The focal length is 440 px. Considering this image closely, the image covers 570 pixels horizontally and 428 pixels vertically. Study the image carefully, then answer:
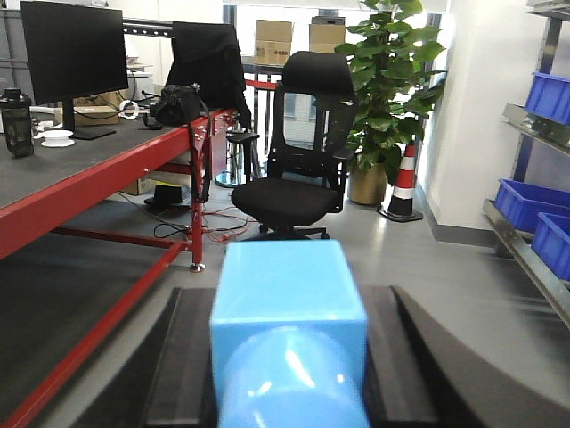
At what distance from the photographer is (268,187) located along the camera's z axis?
89.45 inches

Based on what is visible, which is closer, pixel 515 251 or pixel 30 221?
pixel 30 221

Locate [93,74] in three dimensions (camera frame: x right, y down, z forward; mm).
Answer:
(-724, -475, 1687)

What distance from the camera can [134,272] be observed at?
2.154 m

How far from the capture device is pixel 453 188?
249.8cm

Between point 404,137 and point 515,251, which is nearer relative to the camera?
point 515,251

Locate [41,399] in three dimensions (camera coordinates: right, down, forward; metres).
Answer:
(-0.695, 0.574, 1.269)

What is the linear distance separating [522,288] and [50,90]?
87.94 inches

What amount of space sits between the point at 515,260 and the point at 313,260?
2683mm

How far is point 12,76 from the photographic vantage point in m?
1.902

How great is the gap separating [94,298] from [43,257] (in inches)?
21.12

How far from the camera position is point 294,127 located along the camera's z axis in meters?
2.385

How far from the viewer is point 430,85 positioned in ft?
9.455

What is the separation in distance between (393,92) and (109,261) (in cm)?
193.8

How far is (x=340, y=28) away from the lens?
287.3 centimetres

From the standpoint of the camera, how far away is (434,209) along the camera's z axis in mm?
2702

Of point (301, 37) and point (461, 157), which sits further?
point (301, 37)

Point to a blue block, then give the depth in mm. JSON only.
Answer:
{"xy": [287, 285], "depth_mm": 89}
